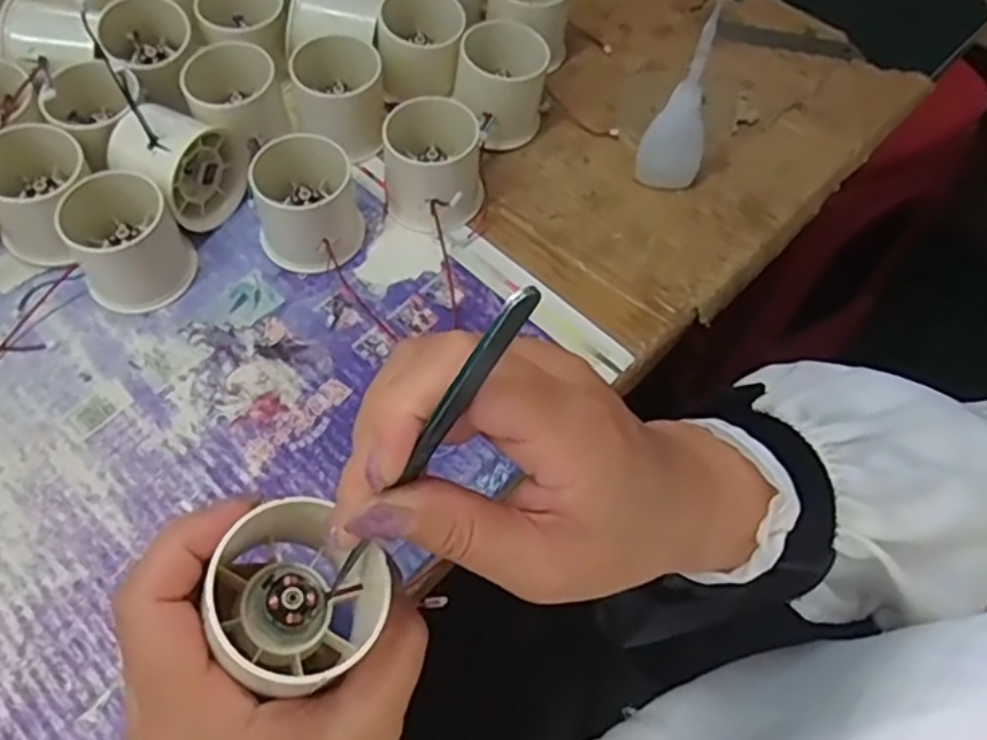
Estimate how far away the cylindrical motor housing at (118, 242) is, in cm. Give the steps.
Edges: (86, 176), (164, 306)
Actual size ≈ 7.8 cm
Size in the image = sqrt((164 - 86)^2 + (306 - 176)^2) = 152 px
Focal length ≈ 760 px
Distance from the camera = focal length * actual size / size in the image = 760 * 7.8 / 152 = 39.0 cm
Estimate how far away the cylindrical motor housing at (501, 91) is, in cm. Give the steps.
Edges: (499, 19), (499, 152)
Actual size ≈ 7.8 cm
Size in the image = 152 - 19 = 133 px
Distance from the camera = focal length * actual size / size in the image = 760 * 7.8 / 133 = 44.6 cm
